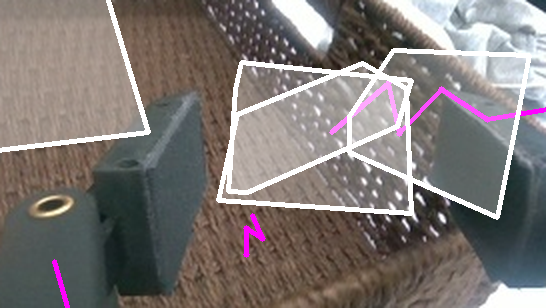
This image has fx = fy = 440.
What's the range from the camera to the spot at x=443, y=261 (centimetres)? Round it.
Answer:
Approximately 9 cm.
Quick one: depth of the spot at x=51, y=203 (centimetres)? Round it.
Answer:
8 cm or so.
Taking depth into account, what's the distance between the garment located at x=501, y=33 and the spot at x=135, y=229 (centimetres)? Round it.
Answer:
My estimate is 39 cm.
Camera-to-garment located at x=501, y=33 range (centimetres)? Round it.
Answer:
That's 37 cm.
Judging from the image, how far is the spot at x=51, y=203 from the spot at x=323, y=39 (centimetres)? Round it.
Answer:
Around 21 cm, point to point.
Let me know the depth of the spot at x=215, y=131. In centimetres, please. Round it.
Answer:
The depth is 29 cm.
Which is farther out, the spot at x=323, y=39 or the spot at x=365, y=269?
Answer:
Farther: the spot at x=323, y=39
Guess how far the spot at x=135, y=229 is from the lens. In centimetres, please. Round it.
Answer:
Its depth is about 8 cm.
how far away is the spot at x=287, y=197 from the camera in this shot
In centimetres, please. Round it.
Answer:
Looks like 26 cm.
